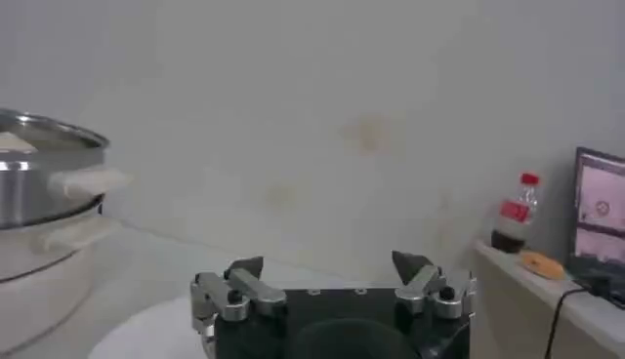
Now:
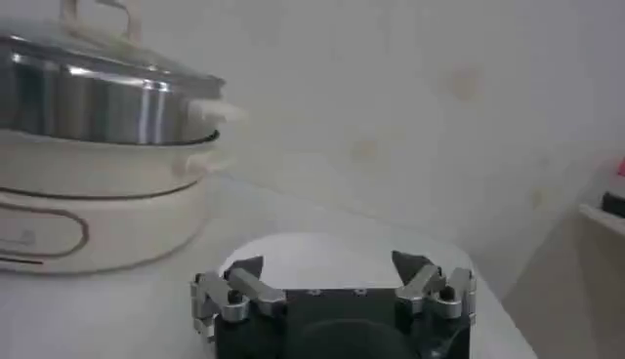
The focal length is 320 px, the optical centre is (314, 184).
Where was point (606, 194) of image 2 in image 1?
[494, 232]
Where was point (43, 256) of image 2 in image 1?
out of view
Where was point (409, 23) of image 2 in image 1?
[312, 79]
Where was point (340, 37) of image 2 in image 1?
[247, 90]
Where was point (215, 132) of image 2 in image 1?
[96, 198]
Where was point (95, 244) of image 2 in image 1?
out of view
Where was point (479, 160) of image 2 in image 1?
[384, 205]
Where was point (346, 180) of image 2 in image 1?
[259, 228]
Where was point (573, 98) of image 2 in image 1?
[459, 148]
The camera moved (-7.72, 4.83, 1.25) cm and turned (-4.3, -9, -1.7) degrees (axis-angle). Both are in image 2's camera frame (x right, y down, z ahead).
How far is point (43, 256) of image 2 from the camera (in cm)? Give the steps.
Same point in image 1: out of view, so can't triangulate
Estimated depth ≈ 30.4 cm
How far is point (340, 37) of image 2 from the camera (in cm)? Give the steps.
Same point in image 1: (247, 90)
Lens distortion: small
Corrected for the turn = (247, 90) rotated by (4.3, 9, 1.7) degrees = (300, 64)
Shift in x = 300 - 340 = -40 px
Pixels from centre = 300 - 314 = -14 px
Depth = (focal length · move right - pixels from centre · move ahead) / shift = (320 · (-7.72) - (-14) · 1.25) / (-40) = (-2470.4 - (-17.5)) / (-40) = -2452.9 / (-40) = 61.3 cm
